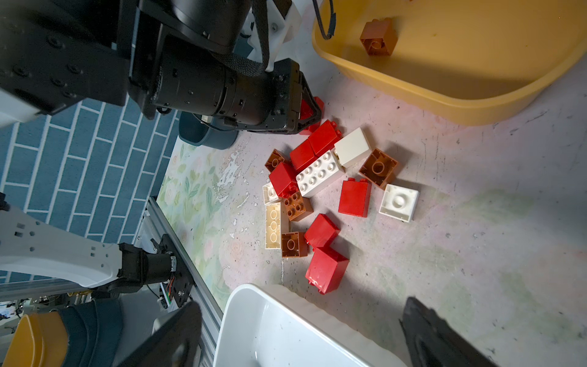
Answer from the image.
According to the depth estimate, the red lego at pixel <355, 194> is 249 mm from the camera.
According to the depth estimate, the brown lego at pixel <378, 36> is 241 mm from the camera.
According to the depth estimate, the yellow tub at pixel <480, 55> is 207 mm from the camera.
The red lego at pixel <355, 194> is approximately 34 mm in width.
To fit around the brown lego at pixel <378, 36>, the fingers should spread 44 mm.
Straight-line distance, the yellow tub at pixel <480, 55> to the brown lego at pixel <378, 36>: 104 mm.
